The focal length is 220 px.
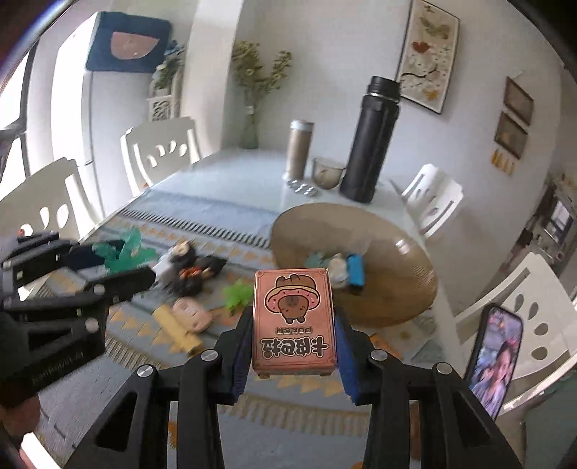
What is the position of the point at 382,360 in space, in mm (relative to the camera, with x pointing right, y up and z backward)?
(34, -38, -70)

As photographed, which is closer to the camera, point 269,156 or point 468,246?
point 269,156

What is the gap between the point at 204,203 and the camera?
1.568 ft

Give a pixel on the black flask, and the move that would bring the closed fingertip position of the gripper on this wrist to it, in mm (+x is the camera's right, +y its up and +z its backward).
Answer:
[373, 141], offset (216, 338, -370)

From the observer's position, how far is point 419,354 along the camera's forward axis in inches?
10.26

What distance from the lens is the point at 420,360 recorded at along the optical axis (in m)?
0.252

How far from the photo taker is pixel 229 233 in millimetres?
407

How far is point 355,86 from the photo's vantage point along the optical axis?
731mm

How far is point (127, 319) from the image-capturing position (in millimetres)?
229

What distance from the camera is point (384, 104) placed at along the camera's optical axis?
1.430 ft

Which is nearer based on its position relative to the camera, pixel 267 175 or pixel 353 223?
pixel 353 223

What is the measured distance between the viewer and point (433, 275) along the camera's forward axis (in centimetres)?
29.0

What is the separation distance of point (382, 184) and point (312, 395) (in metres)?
0.868

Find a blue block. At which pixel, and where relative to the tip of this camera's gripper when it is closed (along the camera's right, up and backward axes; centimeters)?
(355, 269), offset (10.9, 1.4, -23.4)

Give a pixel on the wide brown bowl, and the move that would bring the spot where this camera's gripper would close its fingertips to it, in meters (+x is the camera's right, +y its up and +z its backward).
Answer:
[390,274], offset (0.172, 0.006, -0.231)

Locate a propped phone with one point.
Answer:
[494,356]

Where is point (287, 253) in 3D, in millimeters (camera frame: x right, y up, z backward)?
(-5, 5, -340)

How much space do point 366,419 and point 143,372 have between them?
233 millimetres

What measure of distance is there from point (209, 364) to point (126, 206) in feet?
1.768

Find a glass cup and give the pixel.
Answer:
(326, 173)

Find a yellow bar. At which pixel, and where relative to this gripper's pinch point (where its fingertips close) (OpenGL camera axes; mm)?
(175, 330), offset (-138, -52, -99)

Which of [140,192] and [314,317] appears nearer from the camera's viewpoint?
[314,317]
